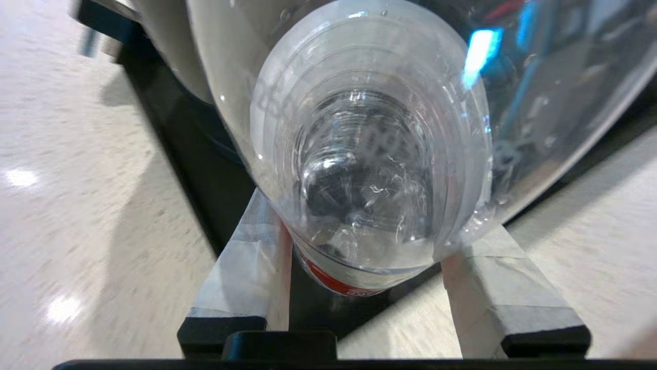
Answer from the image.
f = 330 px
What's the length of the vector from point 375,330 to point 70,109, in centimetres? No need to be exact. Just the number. 26
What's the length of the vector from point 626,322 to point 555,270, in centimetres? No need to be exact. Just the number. 5
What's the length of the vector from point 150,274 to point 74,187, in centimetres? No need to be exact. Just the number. 8
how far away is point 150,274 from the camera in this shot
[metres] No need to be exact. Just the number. 0.20
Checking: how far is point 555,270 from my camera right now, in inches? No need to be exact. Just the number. 9
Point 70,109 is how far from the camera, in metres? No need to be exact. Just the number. 0.23
